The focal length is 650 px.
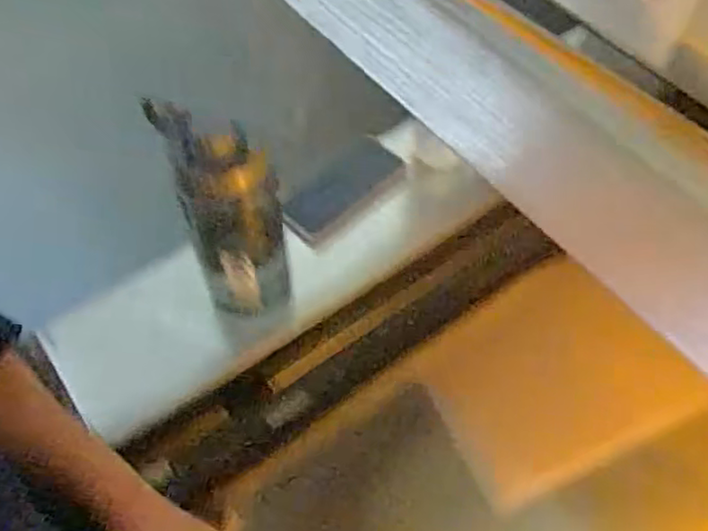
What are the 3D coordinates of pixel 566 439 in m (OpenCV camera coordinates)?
(0.327, 0.267, 0.997)

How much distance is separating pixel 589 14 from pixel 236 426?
1.831 ft

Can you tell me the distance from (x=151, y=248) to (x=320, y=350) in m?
0.537

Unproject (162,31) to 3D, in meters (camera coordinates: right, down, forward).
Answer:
(-0.273, -0.333, 0.926)

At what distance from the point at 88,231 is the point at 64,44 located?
305 mm

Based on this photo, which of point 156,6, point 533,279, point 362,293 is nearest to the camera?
point 362,293

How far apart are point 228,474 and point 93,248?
59.2 centimetres

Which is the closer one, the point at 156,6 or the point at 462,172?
the point at 462,172

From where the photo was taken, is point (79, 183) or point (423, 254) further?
point (79, 183)

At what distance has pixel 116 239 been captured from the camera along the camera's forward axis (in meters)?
1.102

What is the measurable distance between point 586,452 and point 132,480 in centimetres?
74.2

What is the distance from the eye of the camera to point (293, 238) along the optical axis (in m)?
0.747

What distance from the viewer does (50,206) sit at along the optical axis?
41.90 inches

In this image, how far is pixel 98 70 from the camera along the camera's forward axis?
3.170 ft

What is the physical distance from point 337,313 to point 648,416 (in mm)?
527

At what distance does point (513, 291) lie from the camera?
1025 mm

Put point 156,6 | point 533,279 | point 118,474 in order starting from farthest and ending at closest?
point 533,279 → point 156,6 → point 118,474

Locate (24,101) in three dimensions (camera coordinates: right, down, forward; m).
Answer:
(-0.495, -0.246, 0.976)

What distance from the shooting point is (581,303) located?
987 millimetres

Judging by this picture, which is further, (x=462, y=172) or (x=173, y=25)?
(x=173, y=25)

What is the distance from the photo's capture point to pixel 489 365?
1.049m

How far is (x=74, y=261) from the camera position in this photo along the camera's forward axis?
1.105 metres

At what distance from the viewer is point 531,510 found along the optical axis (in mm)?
989
